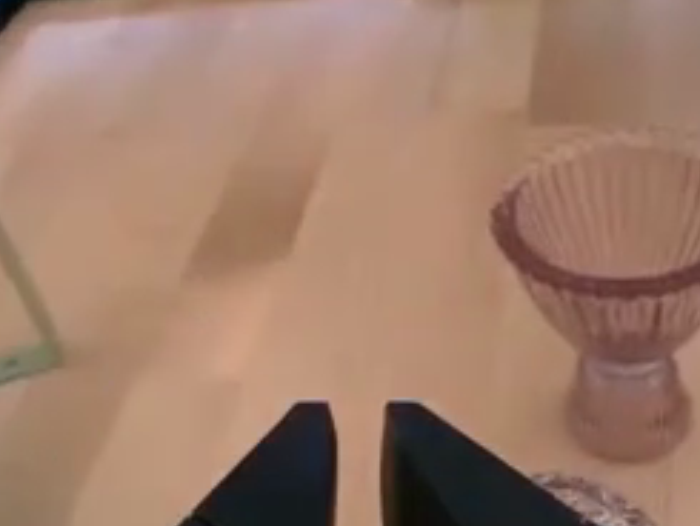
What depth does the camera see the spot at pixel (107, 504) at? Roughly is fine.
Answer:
329 millimetres.
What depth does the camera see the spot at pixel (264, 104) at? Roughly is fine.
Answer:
517 millimetres.
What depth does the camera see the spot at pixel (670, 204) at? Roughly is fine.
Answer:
264 millimetres.
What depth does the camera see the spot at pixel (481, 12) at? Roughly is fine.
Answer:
542 millimetres.
